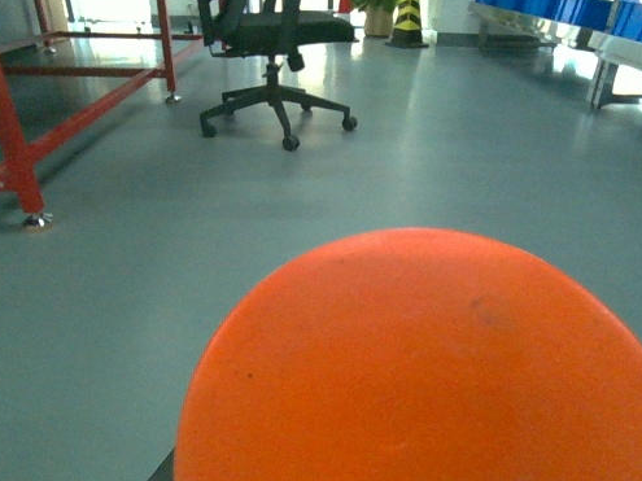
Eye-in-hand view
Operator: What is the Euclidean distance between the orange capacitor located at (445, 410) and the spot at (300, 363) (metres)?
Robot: 0.020 m
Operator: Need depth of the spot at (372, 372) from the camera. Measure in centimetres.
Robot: 6.9 cm
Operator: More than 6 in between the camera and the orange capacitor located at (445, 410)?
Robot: no
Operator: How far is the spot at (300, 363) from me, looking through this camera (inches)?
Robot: 2.8 in
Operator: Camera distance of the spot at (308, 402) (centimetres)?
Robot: 6.8 cm
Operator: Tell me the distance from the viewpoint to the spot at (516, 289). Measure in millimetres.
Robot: 74 mm
